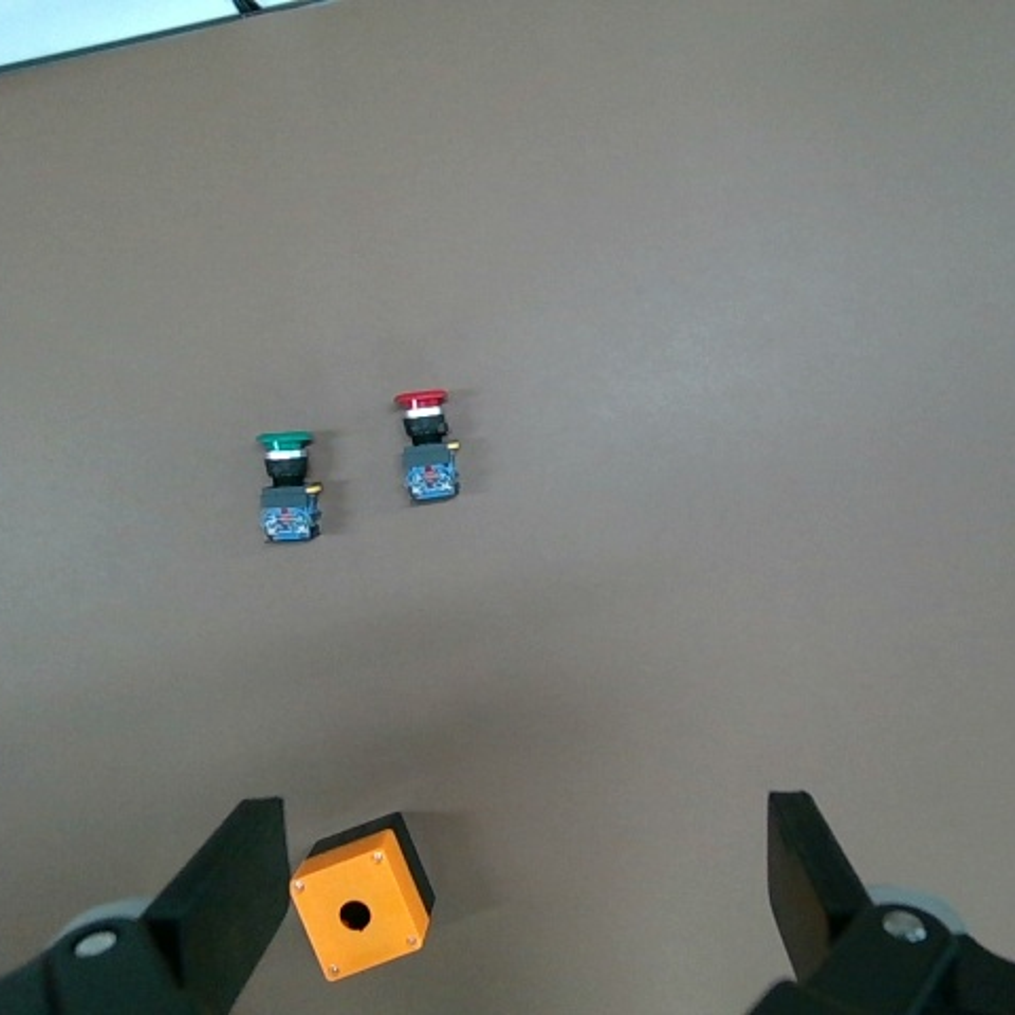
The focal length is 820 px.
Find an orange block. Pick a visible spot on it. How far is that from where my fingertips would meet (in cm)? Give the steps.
Where the fingertips would meet: at (528, 808), depth ≈ 16.4 cm
Orange block: at (362, 897), depth ≈ 56.4 cm
Forward = object depth - fingertip depth = 56.4 - 16.4 = 40.0 cm
Right of the fingertips ≈ -14.2 cm
Down from the fingertips ≈ 20.9 cm
Straight-line distance = sqrt(forward^2 + right^2 + down^2) = sqrt(40.0^2 + (-14.2)^2 + 20.9^2) = 47.3 cm
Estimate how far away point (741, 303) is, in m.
0.603
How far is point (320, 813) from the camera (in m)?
0.623
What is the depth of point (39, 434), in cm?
60.1
